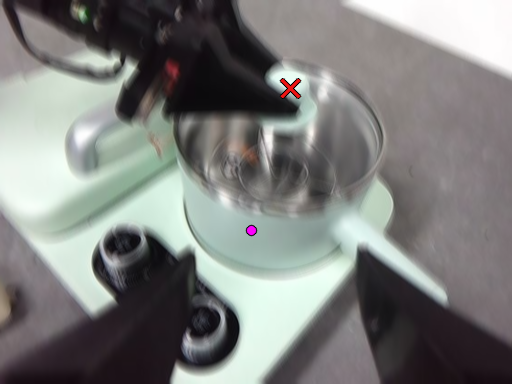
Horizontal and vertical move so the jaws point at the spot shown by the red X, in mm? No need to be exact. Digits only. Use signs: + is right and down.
(+9, -20)

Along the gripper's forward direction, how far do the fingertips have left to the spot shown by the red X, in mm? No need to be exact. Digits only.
166

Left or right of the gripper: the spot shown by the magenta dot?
left

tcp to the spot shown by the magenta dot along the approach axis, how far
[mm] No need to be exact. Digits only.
138

